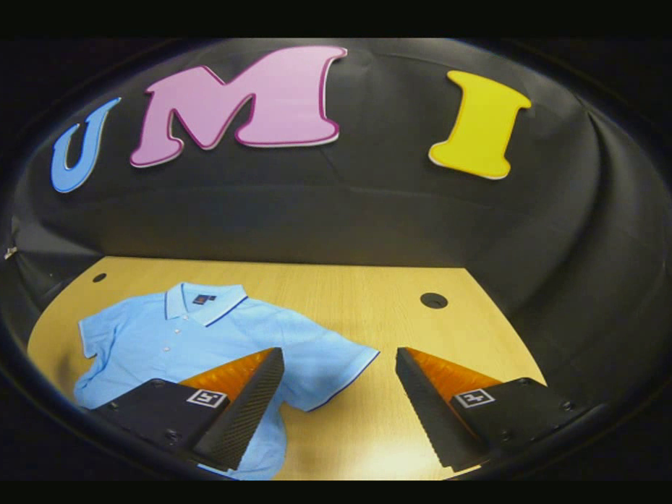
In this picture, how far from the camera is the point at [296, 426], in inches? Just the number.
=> 6.6
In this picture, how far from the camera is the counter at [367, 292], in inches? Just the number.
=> 16.6
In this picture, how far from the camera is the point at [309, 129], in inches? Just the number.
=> 11.2
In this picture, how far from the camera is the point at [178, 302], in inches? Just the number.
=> 13.3
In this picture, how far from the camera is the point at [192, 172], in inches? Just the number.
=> 12.3
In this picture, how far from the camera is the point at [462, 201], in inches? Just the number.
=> 14.5
